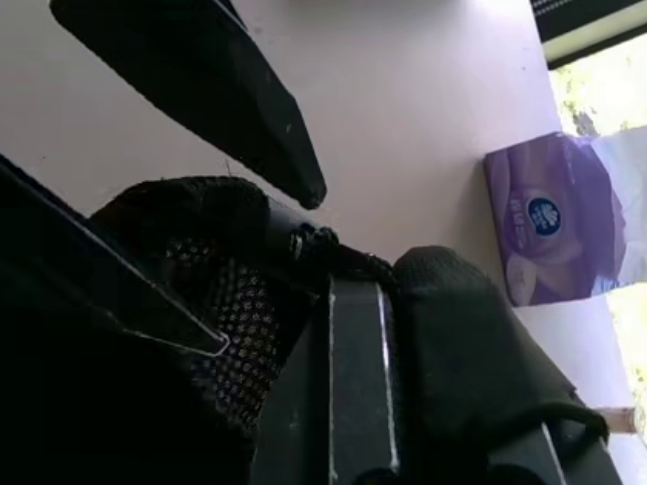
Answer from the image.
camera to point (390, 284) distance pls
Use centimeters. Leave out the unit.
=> 8.1
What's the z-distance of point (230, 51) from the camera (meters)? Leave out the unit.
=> 0.093
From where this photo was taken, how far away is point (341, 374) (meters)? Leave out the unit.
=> 0.060
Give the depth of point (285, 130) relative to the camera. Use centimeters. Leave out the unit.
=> 9.8
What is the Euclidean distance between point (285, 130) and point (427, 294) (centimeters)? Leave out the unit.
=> 4.1
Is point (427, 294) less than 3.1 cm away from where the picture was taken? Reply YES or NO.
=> NO
